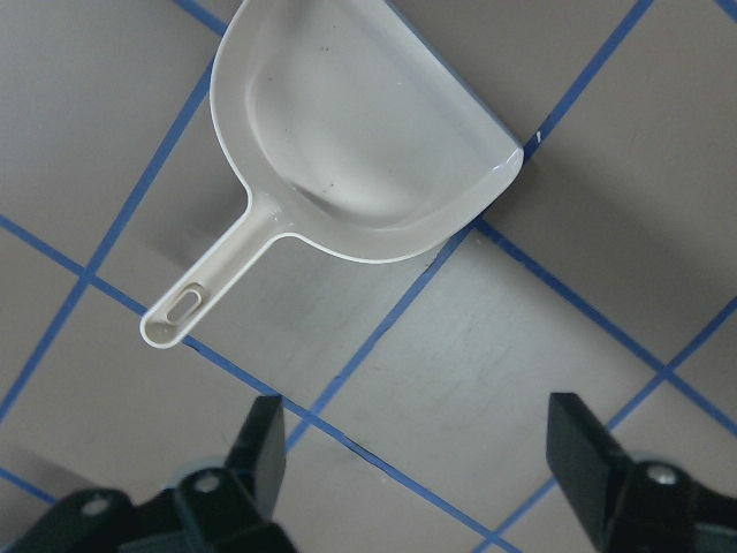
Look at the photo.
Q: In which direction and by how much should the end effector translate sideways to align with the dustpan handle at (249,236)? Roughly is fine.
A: It comes to 11 cm left.
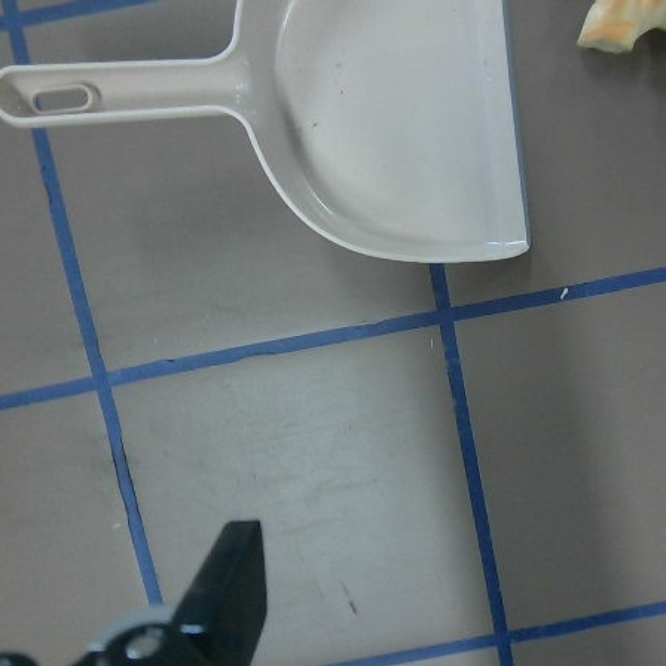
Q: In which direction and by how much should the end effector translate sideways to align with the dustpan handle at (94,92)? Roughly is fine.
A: It comes to 19 cm left.
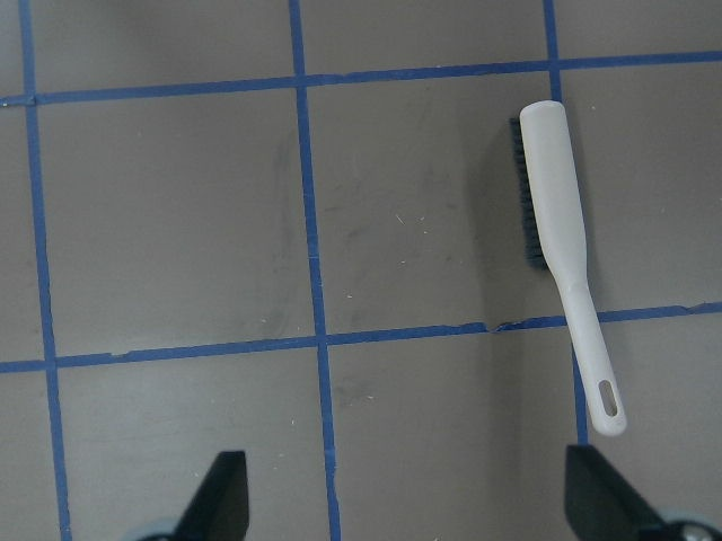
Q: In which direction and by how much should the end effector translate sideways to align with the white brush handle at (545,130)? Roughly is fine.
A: It comes to 14 cm right.
